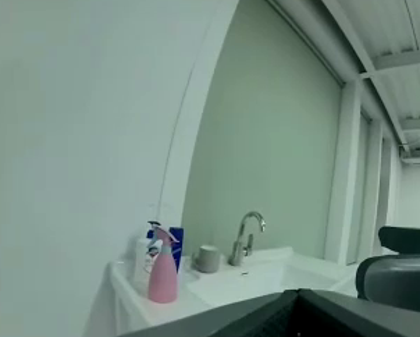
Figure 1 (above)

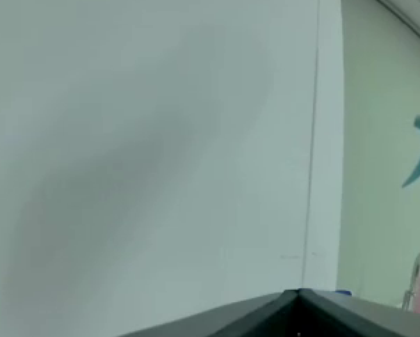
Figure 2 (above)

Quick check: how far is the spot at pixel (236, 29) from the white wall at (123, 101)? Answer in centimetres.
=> 30 cm.
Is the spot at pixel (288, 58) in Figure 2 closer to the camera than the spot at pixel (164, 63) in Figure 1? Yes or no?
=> Yes.
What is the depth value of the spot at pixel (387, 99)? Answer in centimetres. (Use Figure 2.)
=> 70 cm.
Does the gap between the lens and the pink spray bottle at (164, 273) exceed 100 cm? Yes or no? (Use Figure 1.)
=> No.
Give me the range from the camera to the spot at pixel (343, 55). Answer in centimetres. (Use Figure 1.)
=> 166 cm.
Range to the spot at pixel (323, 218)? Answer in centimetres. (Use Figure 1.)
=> 172 cm.
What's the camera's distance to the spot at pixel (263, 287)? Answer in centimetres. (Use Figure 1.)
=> 88 cm.
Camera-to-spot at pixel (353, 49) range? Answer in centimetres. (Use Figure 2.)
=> 72 cm.
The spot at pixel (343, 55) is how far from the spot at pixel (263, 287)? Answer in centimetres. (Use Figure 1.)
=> 214 cm.
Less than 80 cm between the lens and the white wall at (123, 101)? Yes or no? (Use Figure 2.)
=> Yes.
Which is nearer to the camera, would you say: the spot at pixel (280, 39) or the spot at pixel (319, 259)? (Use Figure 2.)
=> The spot at pixel (319, 259).
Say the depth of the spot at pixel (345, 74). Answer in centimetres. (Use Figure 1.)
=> 186 cm.
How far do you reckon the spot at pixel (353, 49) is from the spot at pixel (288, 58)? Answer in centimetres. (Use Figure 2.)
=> 56 cm.
